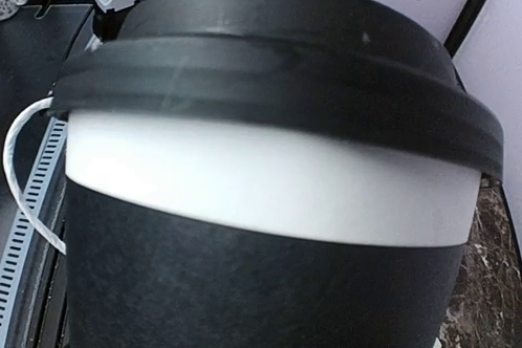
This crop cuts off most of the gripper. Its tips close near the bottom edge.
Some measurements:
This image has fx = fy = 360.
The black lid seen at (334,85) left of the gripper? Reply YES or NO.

NO.

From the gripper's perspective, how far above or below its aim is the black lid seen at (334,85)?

Up 77 millimetres.

